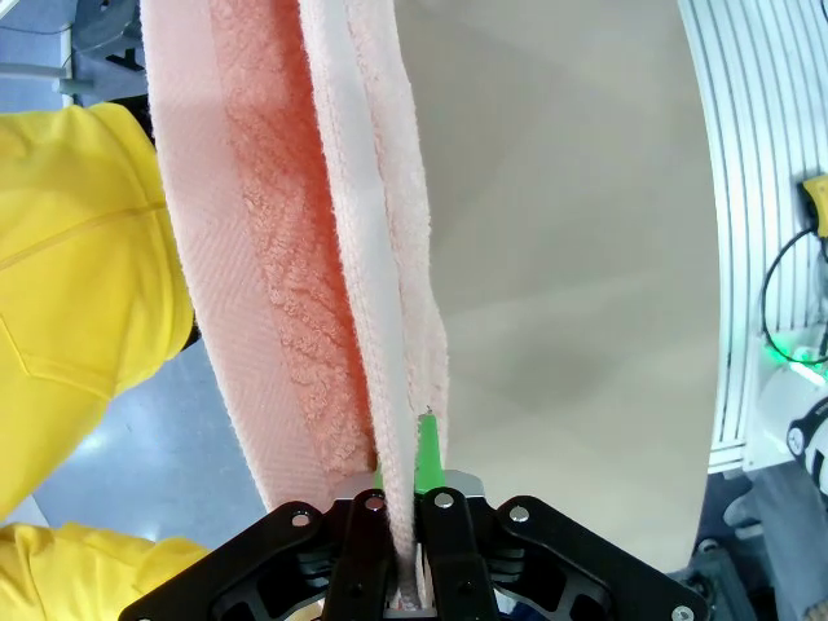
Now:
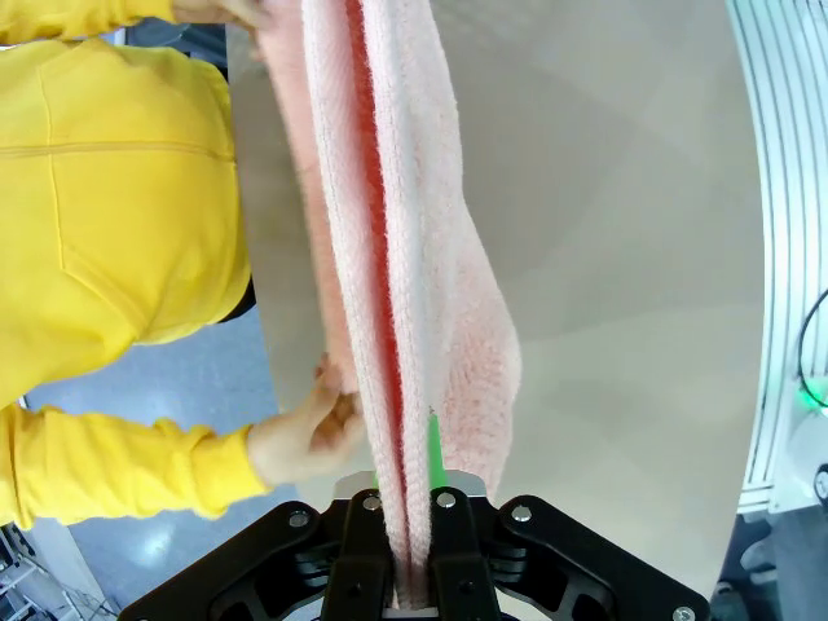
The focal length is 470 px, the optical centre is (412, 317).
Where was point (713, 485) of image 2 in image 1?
[679, 449]
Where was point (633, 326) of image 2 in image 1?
[579, 290]
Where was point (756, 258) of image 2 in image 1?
[706, 211]
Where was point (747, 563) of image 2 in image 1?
[730, 519]
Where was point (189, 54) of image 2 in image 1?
[128, 50]
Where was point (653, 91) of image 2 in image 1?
[586, 45]
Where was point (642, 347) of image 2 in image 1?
[590, 311]
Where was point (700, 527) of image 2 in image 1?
[670, 491]
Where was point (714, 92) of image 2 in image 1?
[652, 43]
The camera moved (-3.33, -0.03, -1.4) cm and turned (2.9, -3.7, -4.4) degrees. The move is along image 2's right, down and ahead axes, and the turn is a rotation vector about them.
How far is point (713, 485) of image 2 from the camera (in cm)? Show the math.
Same point in image 1: (679, 449)
Lens distortion: too large to triangulate
Estimated depth ~ 47.3 cm
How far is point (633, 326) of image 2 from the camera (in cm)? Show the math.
Same point in image 1: (579, 290)
Lens distortion: too large to triangulate
Estimated depth ~ 46.1 cm
